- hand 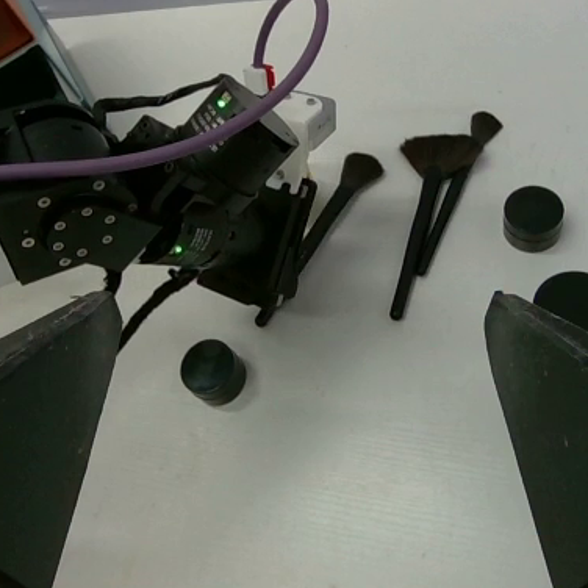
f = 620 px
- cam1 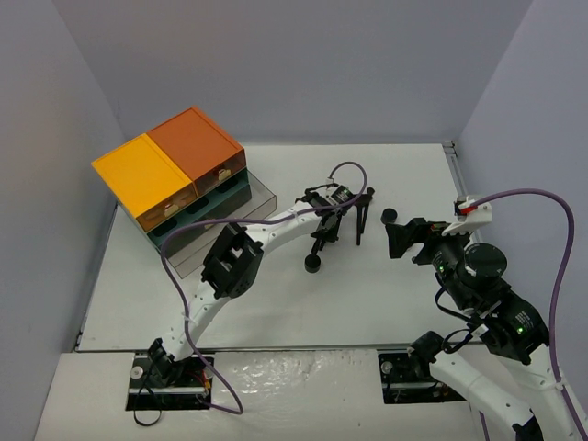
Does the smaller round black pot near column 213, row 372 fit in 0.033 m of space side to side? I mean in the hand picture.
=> Nope
